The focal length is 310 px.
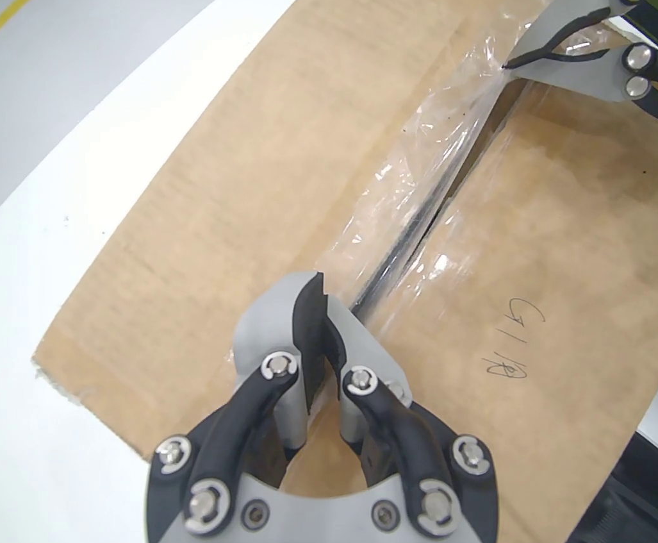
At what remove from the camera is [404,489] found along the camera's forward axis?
0.06m

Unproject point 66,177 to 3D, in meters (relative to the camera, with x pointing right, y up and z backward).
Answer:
(-0.311, 0.113, -0.352)

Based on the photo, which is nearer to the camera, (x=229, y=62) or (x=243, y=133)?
(x=243, y=133)

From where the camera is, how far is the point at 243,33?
366 mm

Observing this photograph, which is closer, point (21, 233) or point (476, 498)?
point (476, 498)

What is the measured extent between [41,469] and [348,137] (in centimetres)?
44.6

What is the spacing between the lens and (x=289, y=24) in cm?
17.5

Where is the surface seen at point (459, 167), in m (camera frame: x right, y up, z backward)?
(0.063, 0.050, -0.153)

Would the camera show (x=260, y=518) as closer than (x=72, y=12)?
Yes

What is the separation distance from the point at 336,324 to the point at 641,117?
0.616 ft

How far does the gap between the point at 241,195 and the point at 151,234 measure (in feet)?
0.17

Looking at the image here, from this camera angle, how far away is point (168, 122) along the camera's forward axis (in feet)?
1.15

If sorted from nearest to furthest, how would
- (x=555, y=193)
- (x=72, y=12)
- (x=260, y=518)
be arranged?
(x=260, y=518) → (x=555, y=193) → (x=72, y=12)

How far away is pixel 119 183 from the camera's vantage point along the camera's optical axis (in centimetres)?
34.4

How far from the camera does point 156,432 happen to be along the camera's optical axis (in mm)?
137

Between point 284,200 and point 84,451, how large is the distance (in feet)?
1.15

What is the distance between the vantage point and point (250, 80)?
0.17 m

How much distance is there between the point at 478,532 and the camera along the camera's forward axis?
57 mm

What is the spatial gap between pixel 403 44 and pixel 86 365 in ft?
0.78

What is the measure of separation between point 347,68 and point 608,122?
0.444ft

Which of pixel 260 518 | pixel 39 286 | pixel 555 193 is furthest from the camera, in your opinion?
pixel 39 286

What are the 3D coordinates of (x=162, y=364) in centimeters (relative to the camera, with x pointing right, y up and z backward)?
(-8.2, -4.5, -14.4)

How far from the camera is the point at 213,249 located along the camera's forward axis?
0.504 ft
